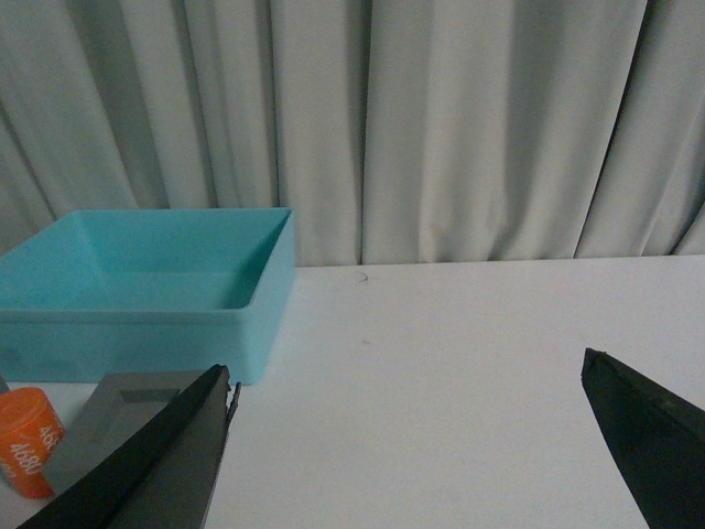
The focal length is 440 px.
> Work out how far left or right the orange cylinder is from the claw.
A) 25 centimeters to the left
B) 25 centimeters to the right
A) 25 centimeters to the left
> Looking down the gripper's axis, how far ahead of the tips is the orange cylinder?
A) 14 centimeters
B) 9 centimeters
A) 14 centimeters
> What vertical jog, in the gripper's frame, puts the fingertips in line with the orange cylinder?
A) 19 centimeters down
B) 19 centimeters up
A) 19 centimeters down
